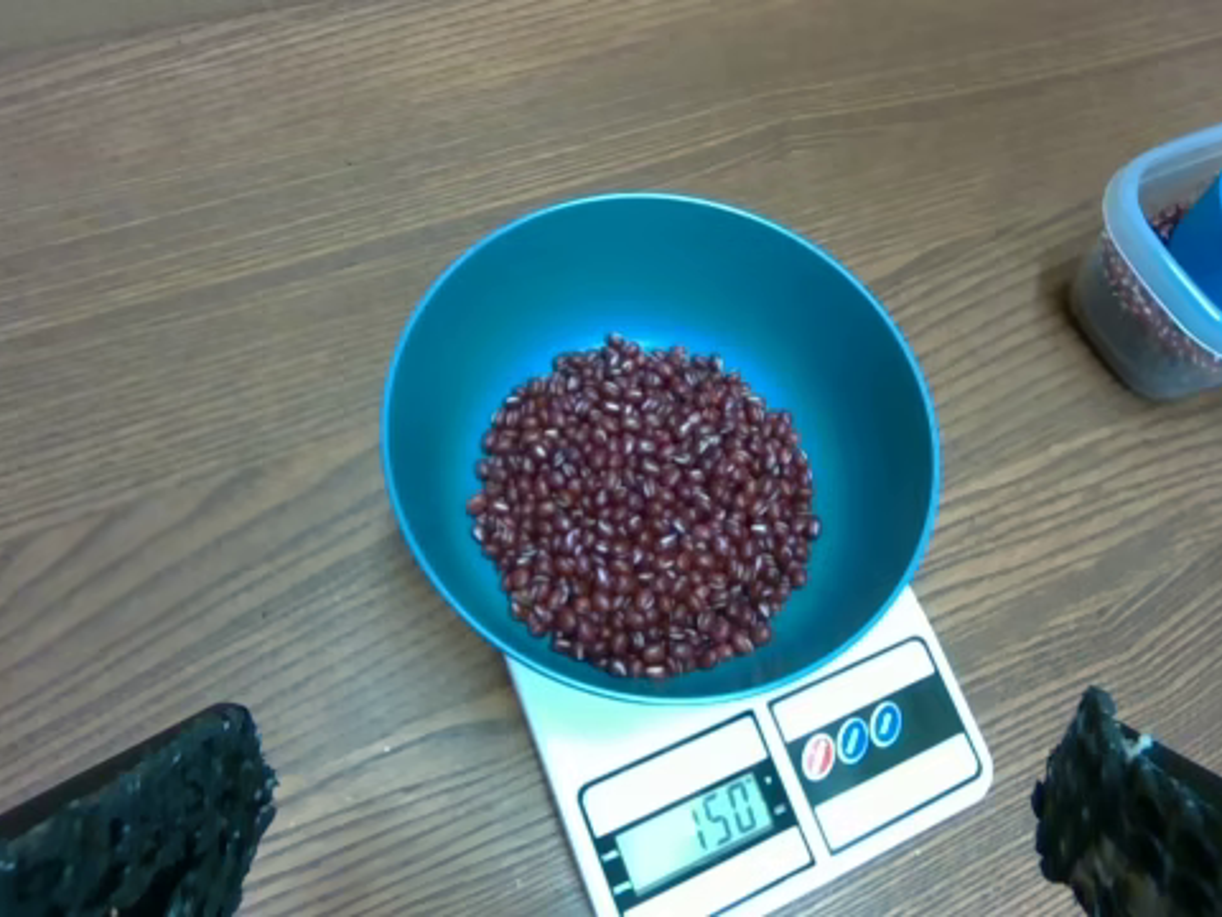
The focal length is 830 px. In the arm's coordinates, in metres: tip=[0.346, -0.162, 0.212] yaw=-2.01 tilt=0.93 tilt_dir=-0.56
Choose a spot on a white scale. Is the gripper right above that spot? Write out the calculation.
White scale: pixel (877, 739)
Where the gripper would land: (575, 827)
Gap right in the picture ~ 0.107 m
Gap up in the picture ~ 0.030 m
Picture right, in the arm's axes = (cos(yaw), sin(yaw)) = (cos(-2.01), sin(-2.01)) = (-0.425, -0.905)
Picture up, in the arm's axes = (-sin(yaw), cos(yaw)) = (0.905, -0.425)
Move = gap right * picture right + gap up * picture up = 0.107 * (-0.425, -0.905) + 0.030 * (0.905, -0.425) = (-0.018, -0.110) m
Target = tip + move = (0.346, -0.162) + (-0.018, -0.110) = (0.328, -0.272) m
Length of the move = sqrt((-0.018)**2 + (-0.110)**2) = 0.111 m
Lined up (within 0.02 m)? 0.111 >= 0.02, so no
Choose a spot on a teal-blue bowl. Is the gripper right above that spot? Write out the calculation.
Teal-blue bowl: pixel (836, 332)
Where the gripper would land: (575, 827)
Gap right in the picture ~ 0.078 m
Gap up in the picture ~ 0.157 m
Picture right, in the arm's axes = (cos(yaw), sin(yaw)) = (cos(-2.01), sin(-2.01)) = (-0.425, -0.905)
Picture up, in the arm's axes = (-sin(yaw), cos(yaw)) = (0.905, -0.425)
Move = gap right * picture right + gap up * picture up = 0.078 * (-0.425, -0.905) + 0.157 * (0.905, -0.425) = (0.109, -0.137) m
Target = tip + move = (0.346, -0.162) + (0.109, -0.137) = (0.455, -0.299) m
Length of the move = sqrt(0.109**2 + (-0.137)**2) = 0.175 m
Lined up (within 0.02 m)? 0.175 >= 0.02, so no
